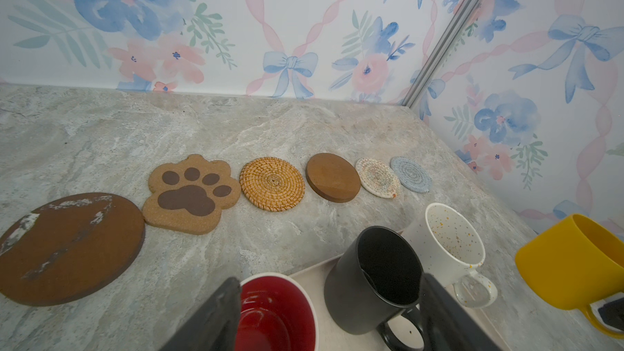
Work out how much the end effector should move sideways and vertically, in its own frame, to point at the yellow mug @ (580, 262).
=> Right 29.3 centimeters and down 13.2 centimeters
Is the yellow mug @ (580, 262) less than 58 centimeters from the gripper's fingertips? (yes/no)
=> Yes
